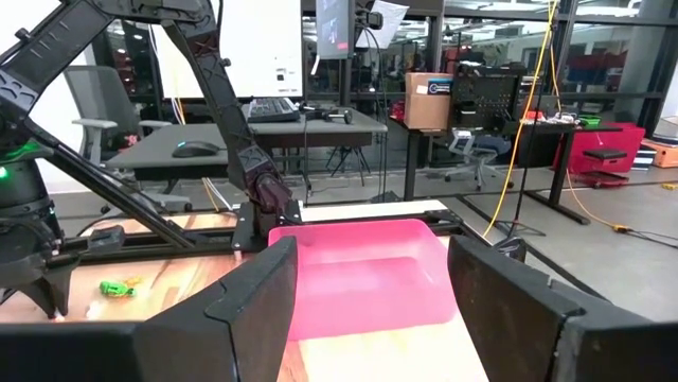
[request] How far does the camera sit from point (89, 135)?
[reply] 2.19 m
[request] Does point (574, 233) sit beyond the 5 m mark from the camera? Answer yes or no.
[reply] no
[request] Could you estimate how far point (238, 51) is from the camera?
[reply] 2.83 m
